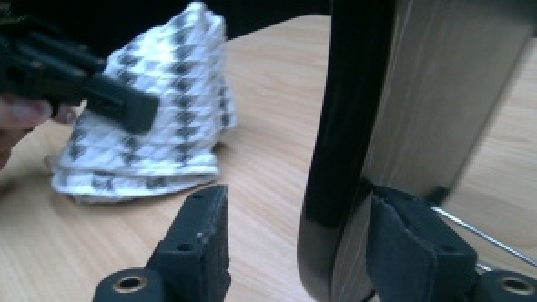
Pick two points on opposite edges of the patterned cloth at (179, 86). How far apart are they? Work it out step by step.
Actual size ≈ 14.0 cm
Endpoints: (115, 200), (219, 17)
Size in the image = √((219 − 115)² + (200 − 17)²) = 210 px
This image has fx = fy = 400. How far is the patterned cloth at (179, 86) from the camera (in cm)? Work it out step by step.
Depth = focal length × actual size / size in the image = 400 × 14.0 / 210 = 26.7 cm
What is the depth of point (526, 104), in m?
0.31
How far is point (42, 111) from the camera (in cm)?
23.2
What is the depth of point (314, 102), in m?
0.36
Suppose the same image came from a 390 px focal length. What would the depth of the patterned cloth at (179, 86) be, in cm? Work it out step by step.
Depth = focal length × actual size / size in the image = 390 × 14.0 / 210 = 26.0 cm
